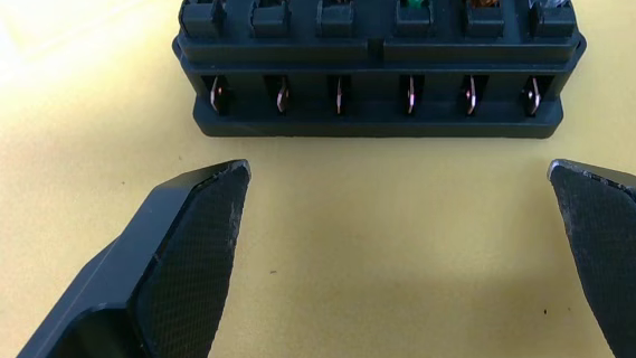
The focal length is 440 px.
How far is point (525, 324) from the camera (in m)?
0.094
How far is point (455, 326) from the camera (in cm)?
9.5
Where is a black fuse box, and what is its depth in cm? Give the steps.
Position in the image: (302, 40)
Edges: (179, 33), (581, 34)
Size in the image = √((581 - 179)² + (34 - 33)²) = 402 px
Physical size ≈ 9.0 cm
Distance = focal length · physical size / size in the image = 440 · 9.0 / 402 = 9.9 cm
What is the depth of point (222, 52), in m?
0.101
